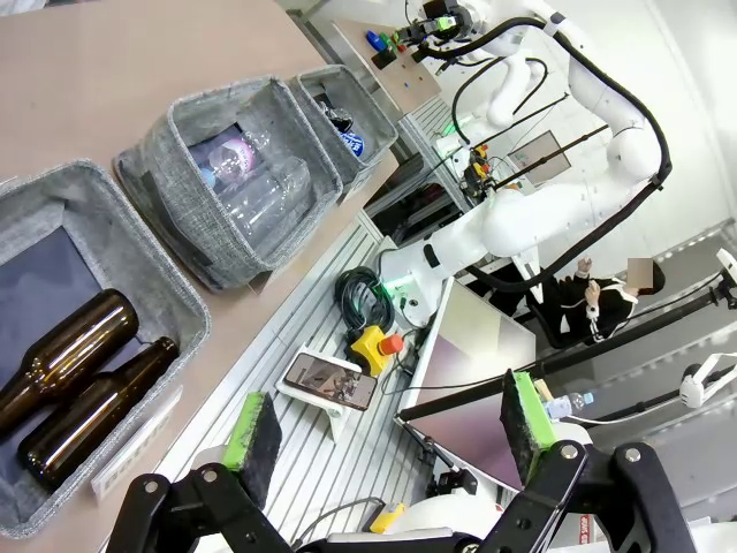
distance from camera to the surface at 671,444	2283 mm
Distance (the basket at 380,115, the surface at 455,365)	642 mm
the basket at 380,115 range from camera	945 mm
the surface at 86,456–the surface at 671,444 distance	3297 mm
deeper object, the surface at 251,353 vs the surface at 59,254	the surface at 251,353
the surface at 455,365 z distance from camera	1026 mm
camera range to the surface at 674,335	2661 mm
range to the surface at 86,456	265 mm
